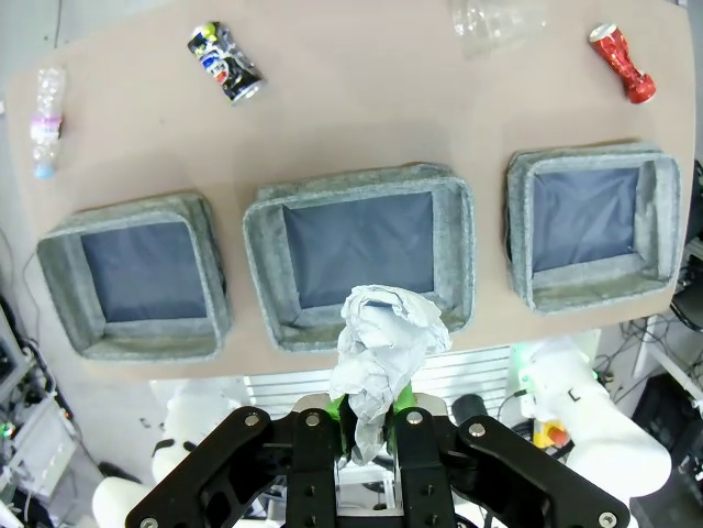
Which one is farther, camera-wise: the bottle at 46,117 or the point at 547,404?
The point at 547,404
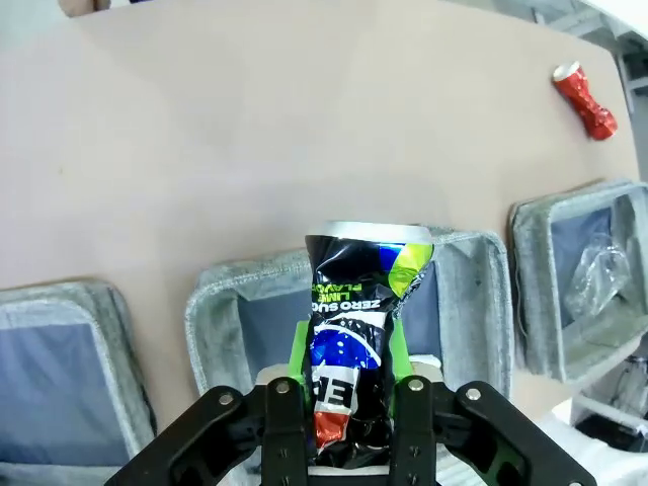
Which one is farther, camera-wise: the crushed can at 359,324 or the point at 566,182?
The point at 566,182
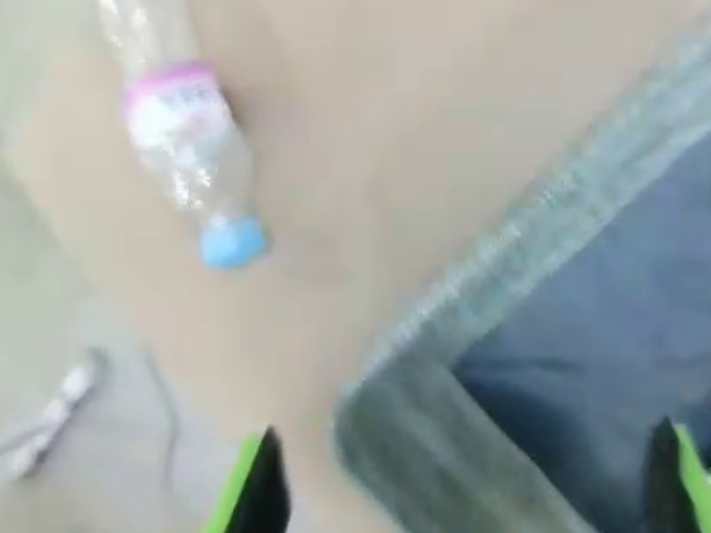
Which one is farther, camera-wise: the point at 270,467 or the point at 683,320?
The point at 683,320
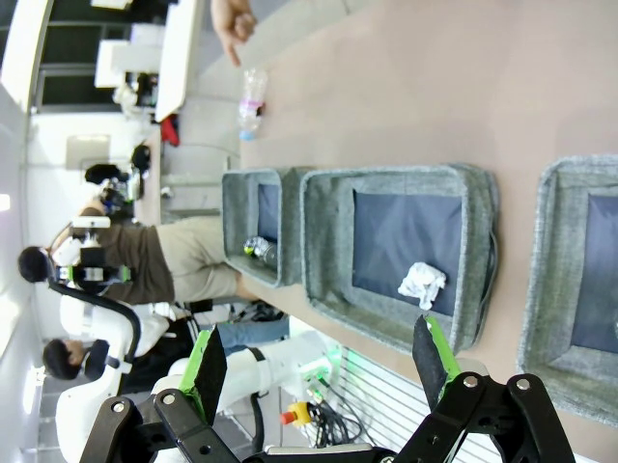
Which one is farther, camera-wise: the point at 48,131 or the bottle at 251,102?
The point at 48,131
